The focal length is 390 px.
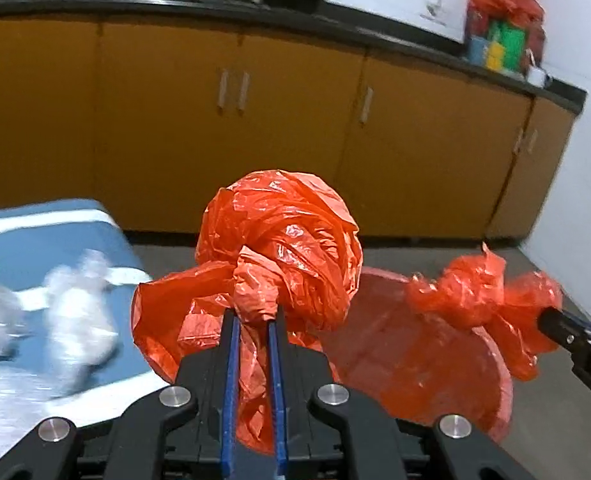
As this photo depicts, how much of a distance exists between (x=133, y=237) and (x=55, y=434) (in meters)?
1.304

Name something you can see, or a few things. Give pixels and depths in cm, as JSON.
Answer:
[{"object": "desk", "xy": [52, 226], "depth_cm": 39.7}, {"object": "knotted orange bag", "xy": [282, 245], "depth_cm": 13.7}]

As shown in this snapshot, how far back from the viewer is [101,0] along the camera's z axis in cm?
77.2

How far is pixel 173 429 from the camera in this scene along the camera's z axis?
0.227ft

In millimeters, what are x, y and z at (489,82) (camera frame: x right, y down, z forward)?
(716, -554, 1219)

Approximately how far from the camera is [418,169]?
52.93 inches

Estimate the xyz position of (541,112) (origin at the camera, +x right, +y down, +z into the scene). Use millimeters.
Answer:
(1037, -508, 1345)

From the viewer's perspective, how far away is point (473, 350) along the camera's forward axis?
0.412 meters

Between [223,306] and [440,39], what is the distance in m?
1.952

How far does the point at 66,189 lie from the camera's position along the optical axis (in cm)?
103.0

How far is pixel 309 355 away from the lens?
98 millimetres

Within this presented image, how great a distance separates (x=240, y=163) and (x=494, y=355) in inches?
36.66

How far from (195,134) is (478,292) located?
3.172ft

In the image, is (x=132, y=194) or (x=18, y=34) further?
(x=132, y=194)

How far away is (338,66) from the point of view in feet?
3.489

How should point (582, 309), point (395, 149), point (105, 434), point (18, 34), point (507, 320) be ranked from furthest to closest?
point (582, 309) → point (395, 149) → point (18, 34) → point (507, 320) → point (105, 434)

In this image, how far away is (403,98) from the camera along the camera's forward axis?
3.858 feet

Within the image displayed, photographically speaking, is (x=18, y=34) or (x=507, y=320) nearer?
(x=507, y=320)
